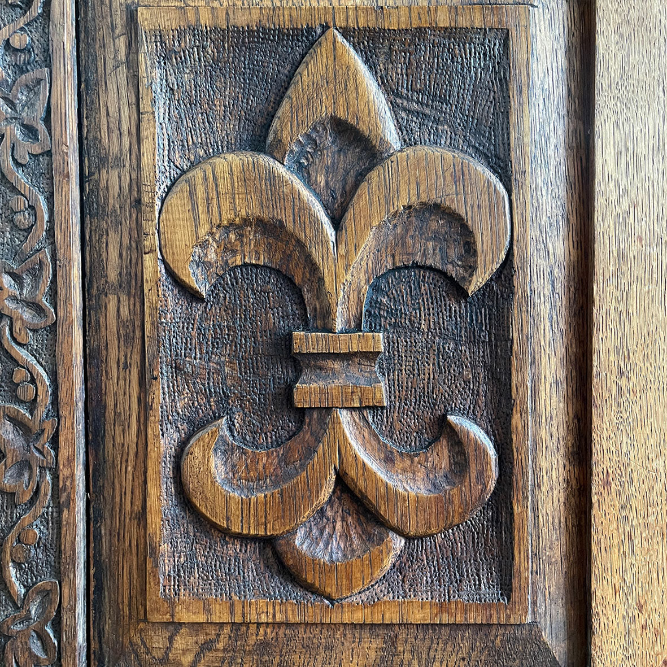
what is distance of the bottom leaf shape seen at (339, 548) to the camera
41.1 cm
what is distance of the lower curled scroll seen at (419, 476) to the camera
41.2 cm
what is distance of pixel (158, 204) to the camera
41.3 cm
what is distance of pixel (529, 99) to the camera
41.1 cm
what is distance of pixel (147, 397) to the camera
41.3 cm
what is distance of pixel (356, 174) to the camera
41.6 cm
